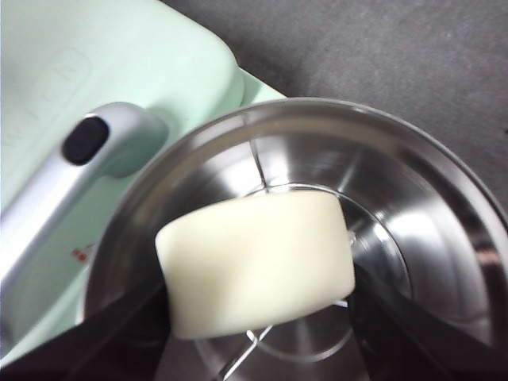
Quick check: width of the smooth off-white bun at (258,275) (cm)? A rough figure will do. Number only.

4

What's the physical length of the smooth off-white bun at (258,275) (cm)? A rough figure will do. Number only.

6

